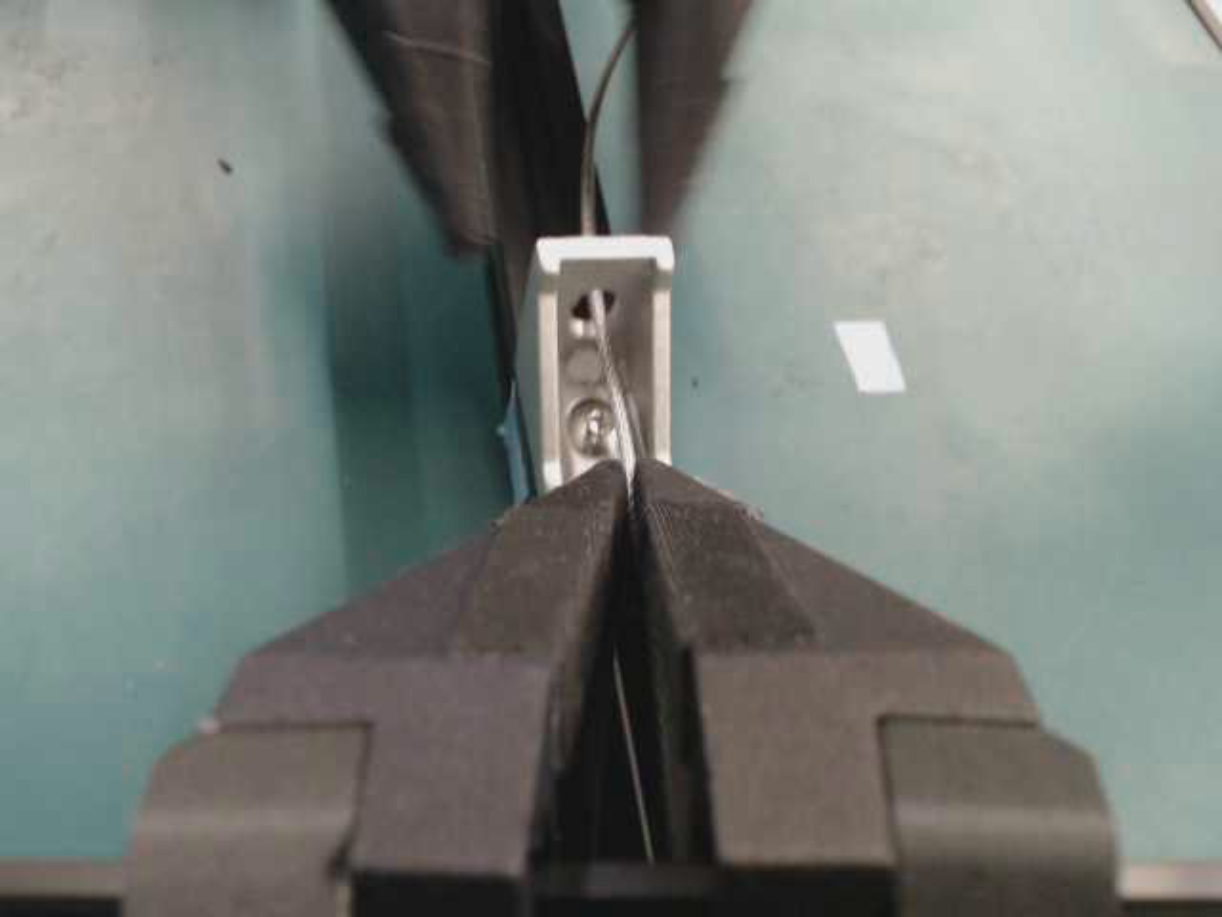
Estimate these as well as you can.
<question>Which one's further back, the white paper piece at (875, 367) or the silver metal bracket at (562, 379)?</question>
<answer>white paper piece</answer>
